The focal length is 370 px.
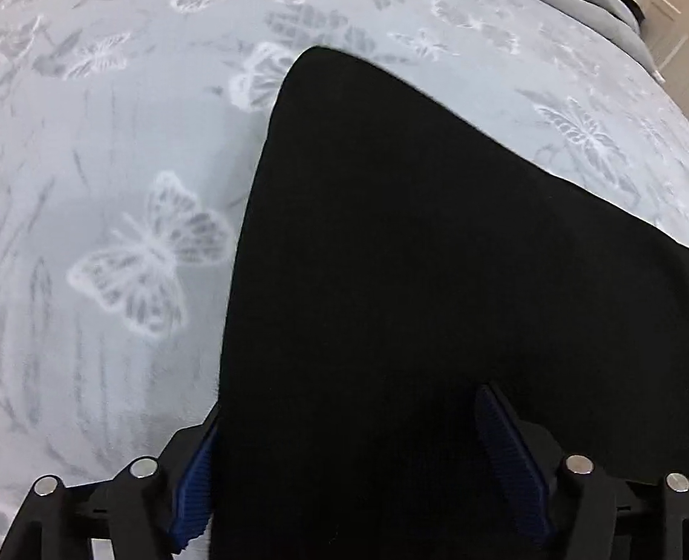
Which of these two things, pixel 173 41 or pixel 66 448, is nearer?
pixel 66 448

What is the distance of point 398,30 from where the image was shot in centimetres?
29.2

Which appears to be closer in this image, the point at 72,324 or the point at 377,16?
the point at 72,324

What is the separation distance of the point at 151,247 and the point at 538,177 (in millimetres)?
221

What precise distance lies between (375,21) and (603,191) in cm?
25.5

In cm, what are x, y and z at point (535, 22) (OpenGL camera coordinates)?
(33.3, 46.8, -49.1)

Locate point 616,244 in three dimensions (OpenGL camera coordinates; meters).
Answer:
(0.181, 0.026, -0.202)

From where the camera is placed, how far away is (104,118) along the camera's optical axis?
0.556 feet

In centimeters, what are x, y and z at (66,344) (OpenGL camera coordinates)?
(-11.0, -2.4, -11.7)

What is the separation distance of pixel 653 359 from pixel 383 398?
7.08 inches

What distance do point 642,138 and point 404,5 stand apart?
362 mm

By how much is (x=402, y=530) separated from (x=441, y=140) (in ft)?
0.625

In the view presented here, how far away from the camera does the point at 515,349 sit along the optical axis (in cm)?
14.9

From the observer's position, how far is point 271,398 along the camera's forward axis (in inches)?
4.62

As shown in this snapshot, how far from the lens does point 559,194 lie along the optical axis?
0.208 meters

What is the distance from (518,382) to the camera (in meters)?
0.142

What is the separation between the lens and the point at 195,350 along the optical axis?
130mm

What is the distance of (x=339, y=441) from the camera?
0.384 feet

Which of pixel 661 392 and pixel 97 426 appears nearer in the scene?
pixel 97 426

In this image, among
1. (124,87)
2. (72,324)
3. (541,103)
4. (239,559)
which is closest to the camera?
(239,559)

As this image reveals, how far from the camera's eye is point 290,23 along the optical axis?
0.258m

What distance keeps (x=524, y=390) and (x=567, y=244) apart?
0.313 feet

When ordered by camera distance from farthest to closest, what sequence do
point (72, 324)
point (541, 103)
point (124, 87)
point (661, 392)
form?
point (541, 103) → point (124, 87) → point (661, 392) → point (72, 324)
